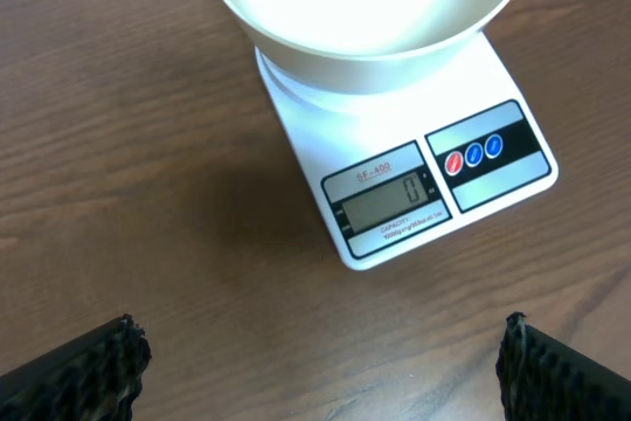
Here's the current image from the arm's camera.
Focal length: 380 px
find the forward offset of the scale at [422, 156] from the fingertips along the tool axis
No need to be exact. Answer in a sentence.
The axial distance from the jaws to the scale at [422, 156] is 161 mm.

Which is nearer to the fingers' tips: the grey display at [399, 194] or the blue TARE button at [494, 144]? Answer in a sentence.
Among the grey display at [399, 194] and the blue TARE button at [494, 144], the end effector's fingertips are closer to the grey display.

Would the tool's pointing direction hit within 30 mm of the scale at [422, 156]? (Y/N)
N

